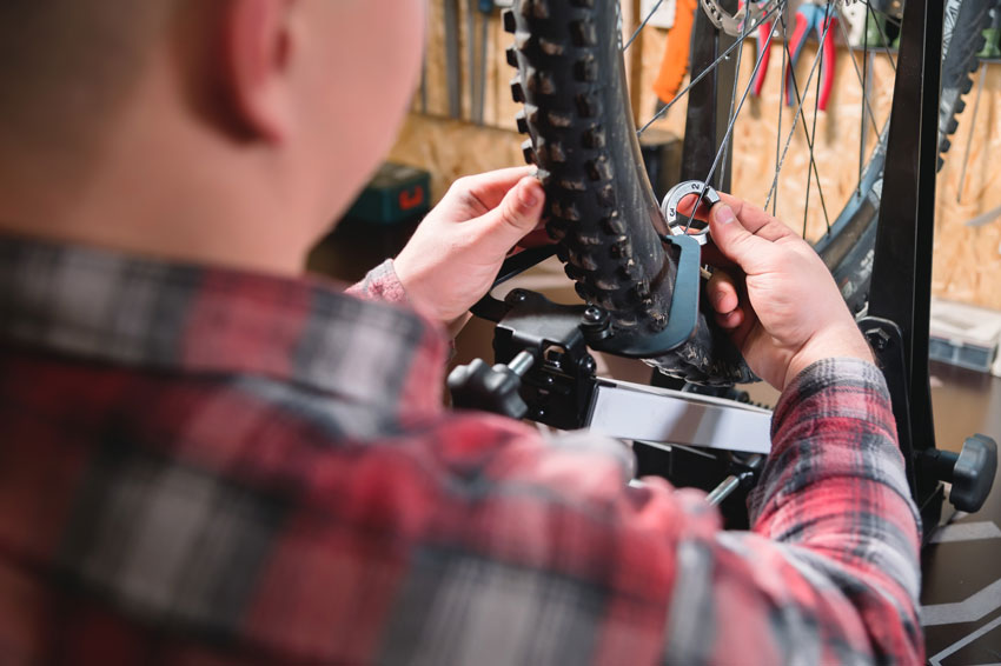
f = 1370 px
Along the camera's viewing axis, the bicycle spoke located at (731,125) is 114.1 centimetres out.
